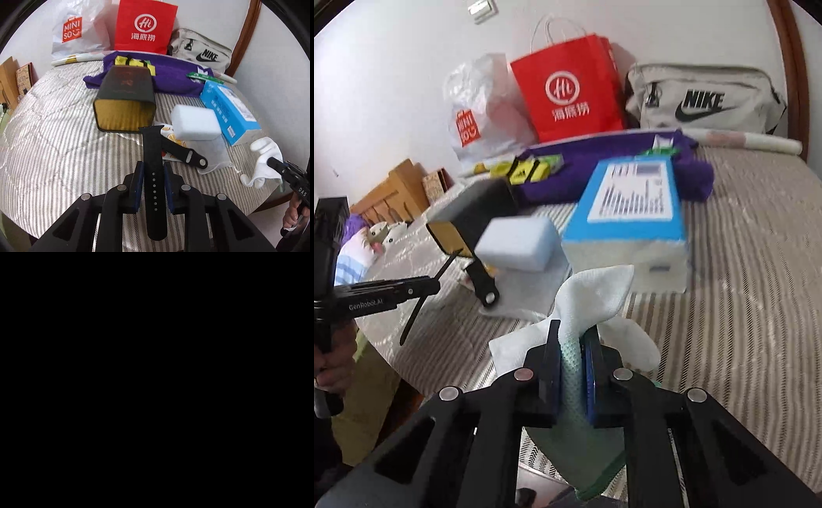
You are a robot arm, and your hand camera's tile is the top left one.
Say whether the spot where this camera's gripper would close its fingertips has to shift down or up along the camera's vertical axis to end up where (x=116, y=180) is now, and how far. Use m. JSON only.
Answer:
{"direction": "down", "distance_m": 0.022}

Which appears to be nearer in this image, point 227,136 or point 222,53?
point 227,136

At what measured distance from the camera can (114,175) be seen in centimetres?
13.8

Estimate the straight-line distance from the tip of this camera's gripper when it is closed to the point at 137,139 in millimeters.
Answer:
57

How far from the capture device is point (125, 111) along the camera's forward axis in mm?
145

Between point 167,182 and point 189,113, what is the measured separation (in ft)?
0.384

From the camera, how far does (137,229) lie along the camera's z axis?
0.102m

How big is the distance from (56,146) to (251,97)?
0.855 m

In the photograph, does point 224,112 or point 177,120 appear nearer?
point 177,120

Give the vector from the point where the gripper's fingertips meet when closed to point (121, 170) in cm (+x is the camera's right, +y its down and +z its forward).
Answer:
(-4.0, 1.1, 1.4)

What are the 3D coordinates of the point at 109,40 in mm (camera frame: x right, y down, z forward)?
(-181, -391, 357)

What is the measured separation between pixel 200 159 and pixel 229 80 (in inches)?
22.19

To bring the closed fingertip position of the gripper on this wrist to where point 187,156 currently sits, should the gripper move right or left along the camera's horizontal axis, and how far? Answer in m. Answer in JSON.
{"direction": "right", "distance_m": 0.051}

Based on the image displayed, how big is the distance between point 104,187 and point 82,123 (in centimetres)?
11.2

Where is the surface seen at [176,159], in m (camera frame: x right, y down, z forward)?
(0.034, 0.036, 0.167)

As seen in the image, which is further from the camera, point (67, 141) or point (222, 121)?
point (222, 121)

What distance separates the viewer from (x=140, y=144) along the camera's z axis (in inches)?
6.79

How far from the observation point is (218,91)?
0.733 ft

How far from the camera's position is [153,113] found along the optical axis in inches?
5.99

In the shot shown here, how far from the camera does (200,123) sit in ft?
0.562

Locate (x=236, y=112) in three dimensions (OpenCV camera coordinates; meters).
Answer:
(0.162, -0.042, 0.186)

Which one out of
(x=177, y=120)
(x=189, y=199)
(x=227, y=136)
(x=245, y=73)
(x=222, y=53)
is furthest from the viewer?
(x=245, y=73)

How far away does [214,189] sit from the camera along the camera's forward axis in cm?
14.9

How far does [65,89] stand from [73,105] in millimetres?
87

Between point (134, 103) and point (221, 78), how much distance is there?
0.553 meters

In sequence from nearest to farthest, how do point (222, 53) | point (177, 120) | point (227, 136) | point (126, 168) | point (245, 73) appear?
point (126, 168), point (177, 120), point (227, 136), point (222, 53), point (245, 73)

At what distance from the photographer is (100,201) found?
7.1cm
